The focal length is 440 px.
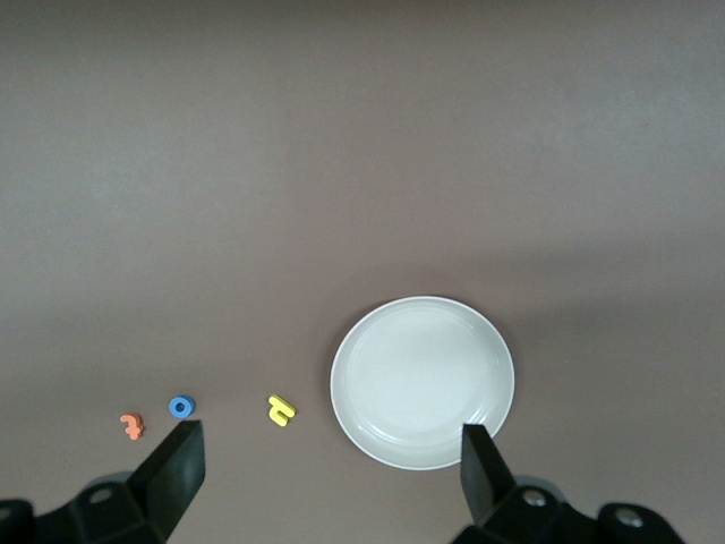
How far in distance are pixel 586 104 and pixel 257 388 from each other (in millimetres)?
464

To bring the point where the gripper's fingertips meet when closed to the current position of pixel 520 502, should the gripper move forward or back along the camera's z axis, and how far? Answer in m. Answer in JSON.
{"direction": "back", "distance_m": 0.061}

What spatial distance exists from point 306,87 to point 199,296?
24.8 cm

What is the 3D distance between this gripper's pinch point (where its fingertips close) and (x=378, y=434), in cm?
35.5

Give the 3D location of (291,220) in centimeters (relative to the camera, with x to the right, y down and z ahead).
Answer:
(-7.8, -5.6, 46.5)

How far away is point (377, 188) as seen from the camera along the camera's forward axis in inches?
18.10

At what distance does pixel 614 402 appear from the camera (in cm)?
49.7

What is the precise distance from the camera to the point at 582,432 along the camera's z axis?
0.502m

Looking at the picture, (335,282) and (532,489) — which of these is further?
(335,282)

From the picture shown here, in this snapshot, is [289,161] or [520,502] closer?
[520,502]

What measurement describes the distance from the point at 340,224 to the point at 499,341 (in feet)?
0.687

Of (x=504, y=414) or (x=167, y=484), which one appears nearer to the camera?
(x=167, y=484)

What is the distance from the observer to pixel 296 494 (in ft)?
1.691

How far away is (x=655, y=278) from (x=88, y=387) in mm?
644

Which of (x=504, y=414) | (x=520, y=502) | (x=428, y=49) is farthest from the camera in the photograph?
(x=504, y=414)

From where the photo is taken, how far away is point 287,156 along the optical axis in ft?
1.492

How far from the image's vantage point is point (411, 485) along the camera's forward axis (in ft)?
1.684

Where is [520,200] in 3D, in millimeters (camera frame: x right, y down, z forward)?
(164, -78, 462)

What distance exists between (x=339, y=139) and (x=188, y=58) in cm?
17.2

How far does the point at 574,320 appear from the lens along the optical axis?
48.2 cm

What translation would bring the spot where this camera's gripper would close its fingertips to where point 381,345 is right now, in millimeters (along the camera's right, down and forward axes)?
(28, 19, 320)

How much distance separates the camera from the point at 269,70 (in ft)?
1.448

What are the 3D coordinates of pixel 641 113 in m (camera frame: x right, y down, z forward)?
(0.285, -0.165, 0.448)

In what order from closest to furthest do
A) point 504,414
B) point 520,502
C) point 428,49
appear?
point 520,502 → point 428,49 → point 504,414

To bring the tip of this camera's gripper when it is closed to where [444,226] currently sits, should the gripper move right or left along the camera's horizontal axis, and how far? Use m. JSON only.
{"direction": "right", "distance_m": 0.095}

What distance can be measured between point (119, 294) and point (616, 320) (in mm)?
549

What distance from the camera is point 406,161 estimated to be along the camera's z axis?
0.455 metres
